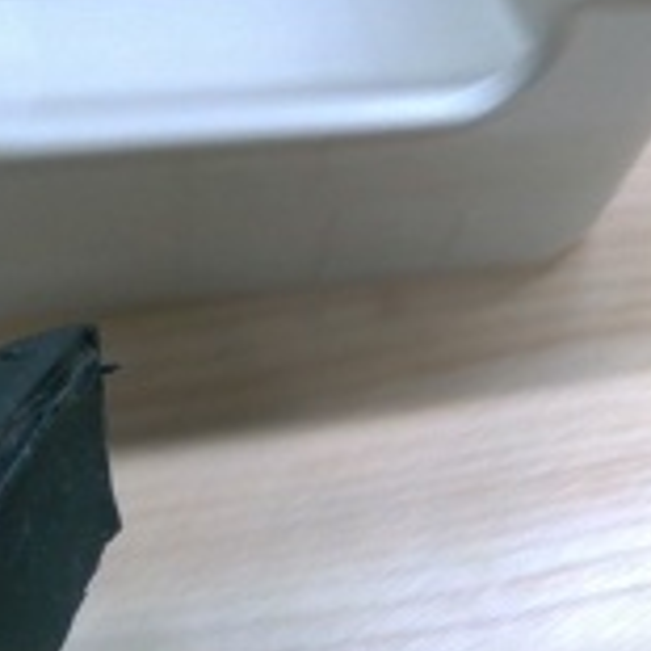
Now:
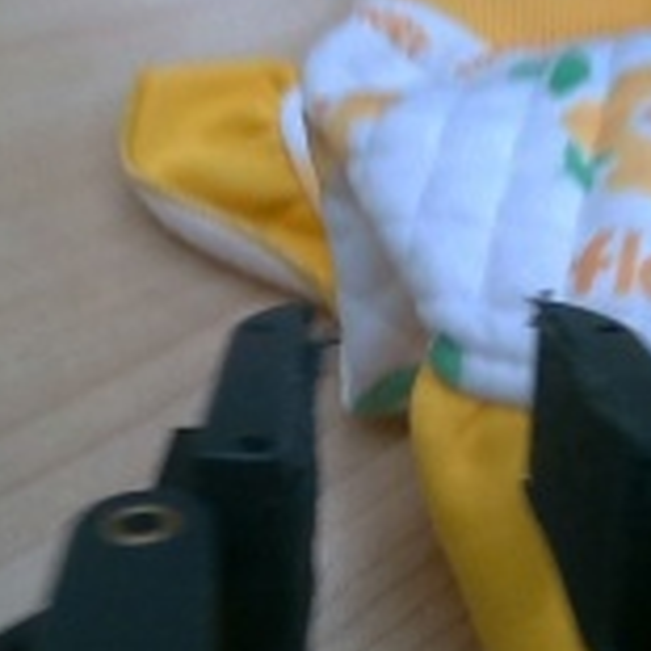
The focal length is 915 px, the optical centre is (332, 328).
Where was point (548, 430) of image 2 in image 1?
on the gripper
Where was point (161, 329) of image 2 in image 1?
out of view
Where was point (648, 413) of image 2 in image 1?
on the gripper
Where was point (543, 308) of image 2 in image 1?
on the gripper
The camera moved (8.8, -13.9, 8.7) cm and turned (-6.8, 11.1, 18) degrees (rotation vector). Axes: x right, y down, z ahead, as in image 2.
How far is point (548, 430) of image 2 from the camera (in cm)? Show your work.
Same point in image 1: it moves with the camera, so can't triangulate
Depth ≈ 9.2 cm
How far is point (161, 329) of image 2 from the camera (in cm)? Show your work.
Same point in image 1: out of view, so can't triangulate
Depth ≈ 17.4 cm
